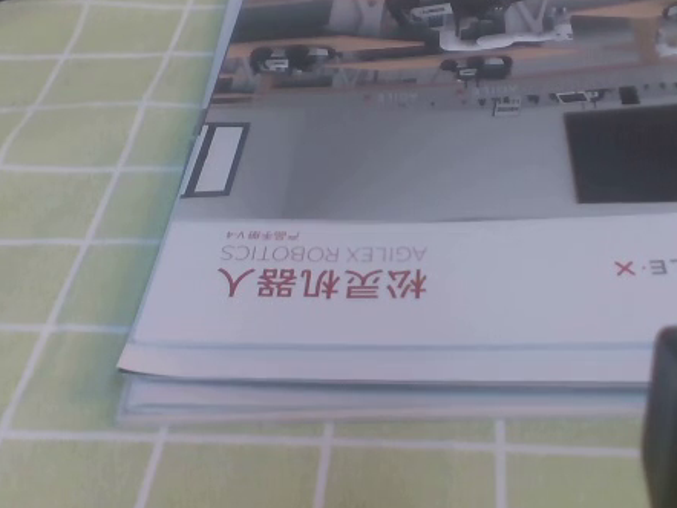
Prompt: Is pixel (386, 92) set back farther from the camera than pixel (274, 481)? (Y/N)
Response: Y

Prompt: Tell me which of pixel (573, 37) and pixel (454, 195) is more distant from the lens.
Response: pixel (573, 37)

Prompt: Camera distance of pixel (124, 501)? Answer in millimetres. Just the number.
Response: 251

